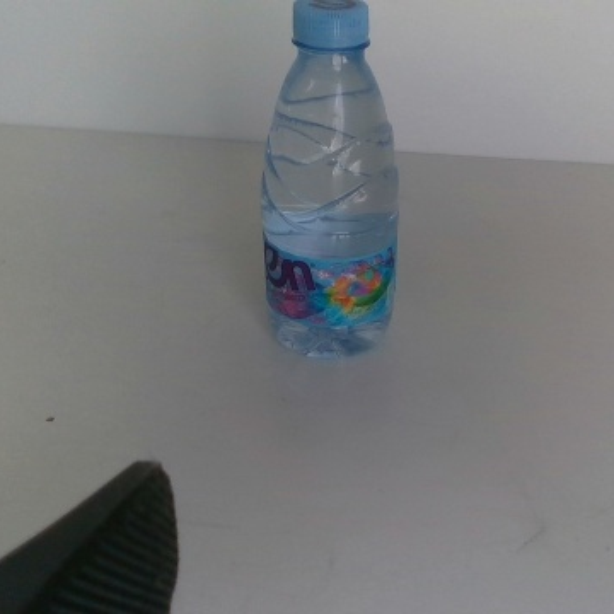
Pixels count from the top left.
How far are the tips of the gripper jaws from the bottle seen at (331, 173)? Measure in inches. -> 9.3
